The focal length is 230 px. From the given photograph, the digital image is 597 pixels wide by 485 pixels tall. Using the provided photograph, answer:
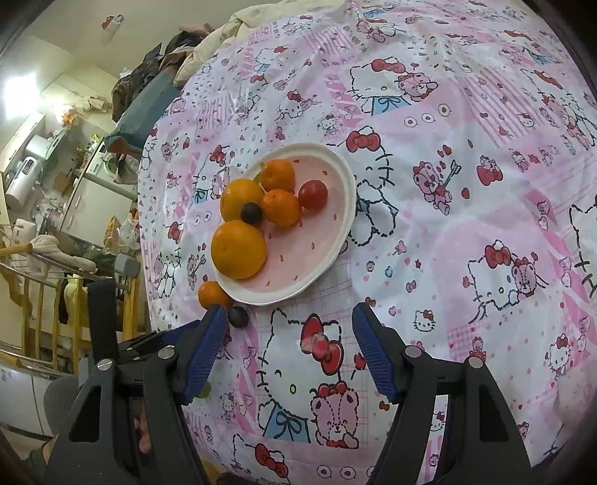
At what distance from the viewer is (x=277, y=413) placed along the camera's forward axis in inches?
7.08

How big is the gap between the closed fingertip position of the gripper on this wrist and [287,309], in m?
0.099

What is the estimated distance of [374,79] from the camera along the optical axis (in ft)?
0.792

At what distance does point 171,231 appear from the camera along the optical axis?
0.368 metres

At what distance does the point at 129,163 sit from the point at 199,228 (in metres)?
0.677

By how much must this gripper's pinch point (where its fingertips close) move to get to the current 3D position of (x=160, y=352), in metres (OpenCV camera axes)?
(-0.051, 0.004, -0.057)

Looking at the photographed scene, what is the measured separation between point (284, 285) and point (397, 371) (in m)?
0.166

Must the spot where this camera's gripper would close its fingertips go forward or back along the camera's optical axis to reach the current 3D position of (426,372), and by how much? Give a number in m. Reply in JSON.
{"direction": "back", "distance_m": 0.069}

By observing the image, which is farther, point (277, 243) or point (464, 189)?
point (277, 243)

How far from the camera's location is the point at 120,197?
211.1 centimetres

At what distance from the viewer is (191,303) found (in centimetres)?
30.5

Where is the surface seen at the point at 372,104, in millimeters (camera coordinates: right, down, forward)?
(103, -178, 231)

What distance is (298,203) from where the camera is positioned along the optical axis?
241 millimetres

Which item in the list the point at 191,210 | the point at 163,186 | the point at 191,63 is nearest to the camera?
the point at 191,210

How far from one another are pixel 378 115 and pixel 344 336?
0.238 m

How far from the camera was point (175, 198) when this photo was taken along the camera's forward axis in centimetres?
40.5

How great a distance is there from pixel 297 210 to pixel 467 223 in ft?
0.555

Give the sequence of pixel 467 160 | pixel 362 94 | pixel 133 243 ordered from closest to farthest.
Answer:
pixel 467 160
pixel 362 94
pixel 133 243

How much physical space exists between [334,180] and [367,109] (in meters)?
0.110

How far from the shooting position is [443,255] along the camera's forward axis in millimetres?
157

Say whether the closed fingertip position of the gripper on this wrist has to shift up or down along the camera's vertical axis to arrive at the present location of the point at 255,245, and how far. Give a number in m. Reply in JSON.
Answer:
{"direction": "up", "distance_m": 0.040}

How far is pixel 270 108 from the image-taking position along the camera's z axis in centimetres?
33.6

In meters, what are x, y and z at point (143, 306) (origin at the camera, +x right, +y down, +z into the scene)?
(-1.041, 0.409, 1.364)

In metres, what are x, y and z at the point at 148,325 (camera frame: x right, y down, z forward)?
(-0.989, 0.541, 1.330)

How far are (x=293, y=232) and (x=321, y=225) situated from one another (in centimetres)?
3.6

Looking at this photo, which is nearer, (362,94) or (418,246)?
(418,246)

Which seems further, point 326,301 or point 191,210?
point 191,210
